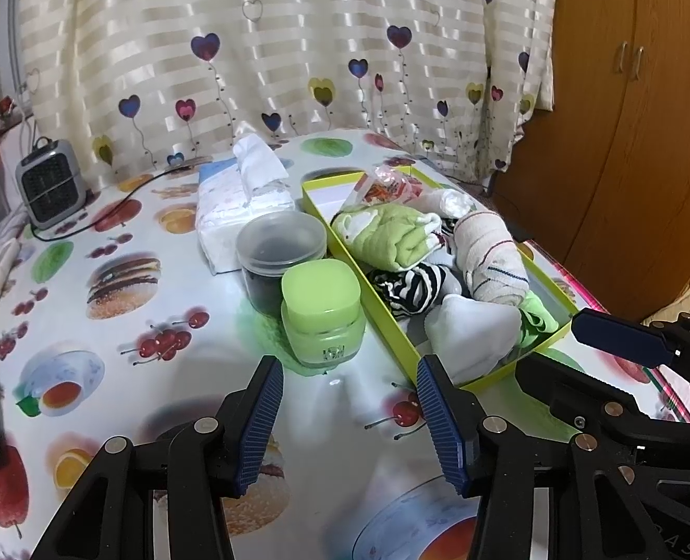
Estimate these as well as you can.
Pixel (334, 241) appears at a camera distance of 288 millimetres.
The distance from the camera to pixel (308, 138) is 557 millimetres.
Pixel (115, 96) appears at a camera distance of 426 millimetres.
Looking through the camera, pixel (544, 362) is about 103 millimetres away.
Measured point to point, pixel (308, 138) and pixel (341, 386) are 487 millimetres apart.
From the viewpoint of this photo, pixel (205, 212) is 261 millimetres away.
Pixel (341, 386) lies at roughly 212 millimetres from the camera.
